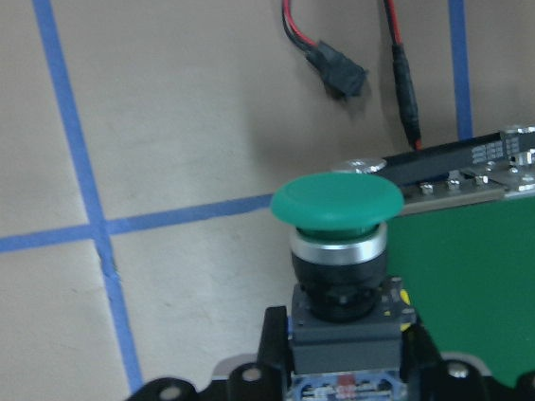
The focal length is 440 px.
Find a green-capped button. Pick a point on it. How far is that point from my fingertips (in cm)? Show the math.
Where the fingertips would meet: pixel (339, 332), depth ≈ 16.0 cm
Green-capped button: pixel (339, 206), depth ≈ 12.7 cm
Ahead = object depth - fingertip depth = 12.7 - 16.0 = -3.3 cm
Right of the fingertips ≈ -0.3 cm
Down from the fingertips ≈ -4.9 cm
Straight-line distance = sqrt(ahead^2 + right^2 + down^2) = sqrt((-3.3)^2 + (-0.3)^2 + (-4.9)^2) = 5.9 cm
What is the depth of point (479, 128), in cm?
28.7
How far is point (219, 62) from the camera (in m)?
0.264
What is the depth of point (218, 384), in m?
0.116
